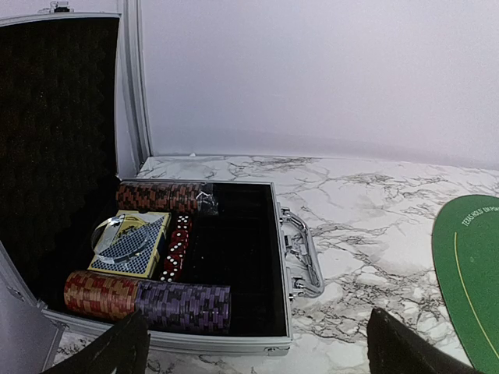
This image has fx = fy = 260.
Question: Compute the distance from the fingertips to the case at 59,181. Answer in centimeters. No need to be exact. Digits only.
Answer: 22

